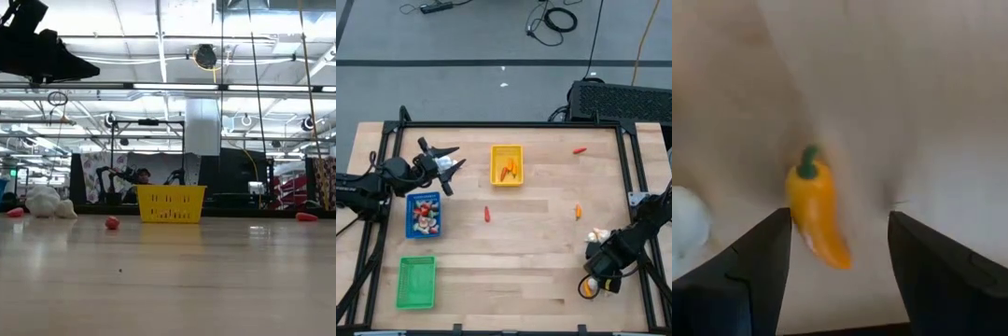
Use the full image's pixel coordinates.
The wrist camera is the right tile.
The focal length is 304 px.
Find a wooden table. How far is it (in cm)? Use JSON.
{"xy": [982, 140], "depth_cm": 8.9}
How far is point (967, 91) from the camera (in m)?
0.082
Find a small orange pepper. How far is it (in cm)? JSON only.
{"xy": [816, 214], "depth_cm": 9.8}
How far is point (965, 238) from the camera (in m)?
0.111
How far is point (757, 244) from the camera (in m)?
0.076
